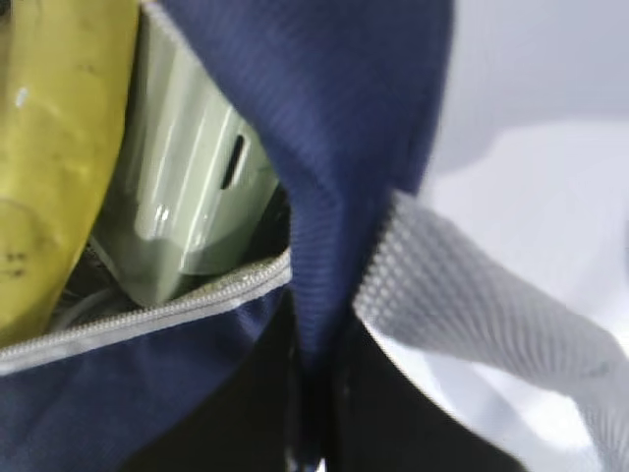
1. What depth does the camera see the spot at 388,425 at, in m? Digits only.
0.065
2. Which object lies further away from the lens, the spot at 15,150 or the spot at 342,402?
spot at 15,150
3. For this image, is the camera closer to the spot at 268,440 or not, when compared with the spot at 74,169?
Yes
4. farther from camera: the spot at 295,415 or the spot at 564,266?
spot at 564,266
